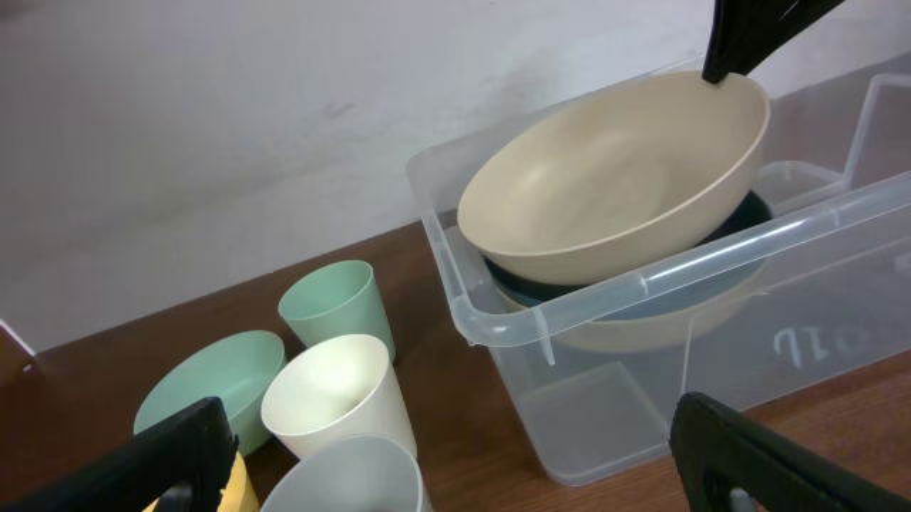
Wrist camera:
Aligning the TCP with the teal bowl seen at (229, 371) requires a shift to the left.
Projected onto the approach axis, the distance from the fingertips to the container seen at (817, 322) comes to 12.5 cm.
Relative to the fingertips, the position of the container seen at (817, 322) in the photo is higher.
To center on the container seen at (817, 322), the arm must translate right.
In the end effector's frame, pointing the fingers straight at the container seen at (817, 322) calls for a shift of 18.5 cm right and 6.0 cm down.
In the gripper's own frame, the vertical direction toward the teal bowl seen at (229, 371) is down.
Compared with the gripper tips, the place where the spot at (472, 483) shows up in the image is lower.
